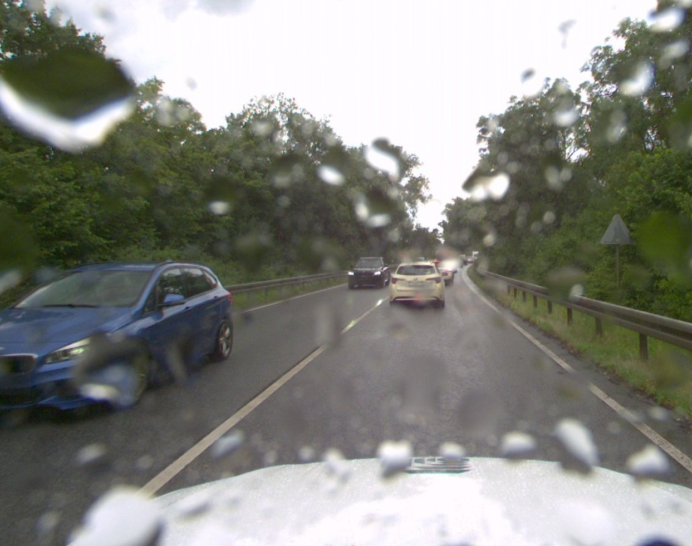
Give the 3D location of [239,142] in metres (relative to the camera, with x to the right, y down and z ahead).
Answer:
(-6.12, -7.73, 33.22)

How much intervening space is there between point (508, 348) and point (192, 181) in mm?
19702

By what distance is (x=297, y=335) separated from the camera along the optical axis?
11.4 m

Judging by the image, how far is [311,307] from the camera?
705 inches

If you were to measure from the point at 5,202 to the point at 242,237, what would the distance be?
15940mm

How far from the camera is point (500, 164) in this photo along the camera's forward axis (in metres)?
34.2

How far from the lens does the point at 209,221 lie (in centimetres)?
2715

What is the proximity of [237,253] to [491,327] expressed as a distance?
66.9ft

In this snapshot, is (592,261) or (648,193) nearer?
(648,193)

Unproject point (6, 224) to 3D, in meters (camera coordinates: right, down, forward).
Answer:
(-7.01, -1.03, 12.44)

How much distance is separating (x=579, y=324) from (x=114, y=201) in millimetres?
13749

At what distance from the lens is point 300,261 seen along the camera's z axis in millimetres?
37880

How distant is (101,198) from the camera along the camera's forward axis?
17300 mm

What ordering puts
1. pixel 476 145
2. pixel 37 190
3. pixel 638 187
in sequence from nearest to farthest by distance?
1. pixel 638 187
2. pixel 37 190
3. pixel 476 145

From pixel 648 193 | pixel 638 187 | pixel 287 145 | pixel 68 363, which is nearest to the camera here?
pixel 68 363

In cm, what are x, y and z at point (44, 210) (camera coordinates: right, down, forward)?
(-784, -166, 1551)

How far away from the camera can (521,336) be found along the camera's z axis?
10.1m

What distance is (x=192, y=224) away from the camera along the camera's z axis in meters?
22.9

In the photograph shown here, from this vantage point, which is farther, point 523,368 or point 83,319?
point 523,368

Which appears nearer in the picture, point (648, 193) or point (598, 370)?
point (598, 370)

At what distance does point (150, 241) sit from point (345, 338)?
1110 cm

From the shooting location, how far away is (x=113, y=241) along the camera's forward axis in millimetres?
16936

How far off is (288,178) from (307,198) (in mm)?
1916
